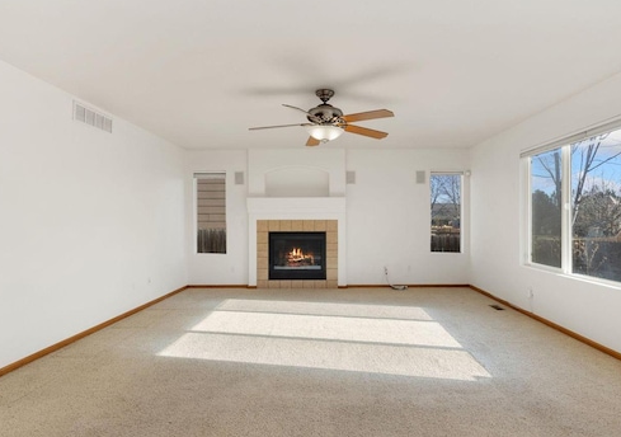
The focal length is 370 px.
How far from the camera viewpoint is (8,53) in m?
3.12

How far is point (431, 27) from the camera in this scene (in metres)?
2.57

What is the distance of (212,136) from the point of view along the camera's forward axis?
19.7ft

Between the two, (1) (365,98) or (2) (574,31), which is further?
(1) (365,98)

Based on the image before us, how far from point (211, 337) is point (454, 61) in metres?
3.57

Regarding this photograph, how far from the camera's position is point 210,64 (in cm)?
322

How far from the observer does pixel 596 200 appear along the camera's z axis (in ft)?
12.3

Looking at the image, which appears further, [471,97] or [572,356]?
[471,97]

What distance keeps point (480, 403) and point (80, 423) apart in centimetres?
256

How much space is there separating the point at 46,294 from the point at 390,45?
12.5 ft

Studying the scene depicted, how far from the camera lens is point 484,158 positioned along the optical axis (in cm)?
628

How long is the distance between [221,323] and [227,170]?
11.1 feet

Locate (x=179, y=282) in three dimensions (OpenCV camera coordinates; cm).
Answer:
(-235, 117, 684)

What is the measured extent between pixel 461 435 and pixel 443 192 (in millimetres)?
5636

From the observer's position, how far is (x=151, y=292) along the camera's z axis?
18.8 ft

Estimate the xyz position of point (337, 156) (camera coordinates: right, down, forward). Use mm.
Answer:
(510, -1130, 6993)

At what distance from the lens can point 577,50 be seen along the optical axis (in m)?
2.86

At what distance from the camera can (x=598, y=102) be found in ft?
11.6

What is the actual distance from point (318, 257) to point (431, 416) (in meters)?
4.96

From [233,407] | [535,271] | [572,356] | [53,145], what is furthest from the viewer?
[535,271]

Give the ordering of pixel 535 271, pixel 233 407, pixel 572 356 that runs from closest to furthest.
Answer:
pixel 233 407, pixel 572 356, pixel 535 271

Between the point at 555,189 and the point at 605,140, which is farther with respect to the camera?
the point at 555,189

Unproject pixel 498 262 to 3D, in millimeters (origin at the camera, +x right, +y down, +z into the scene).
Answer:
(2954, 692, 5705)
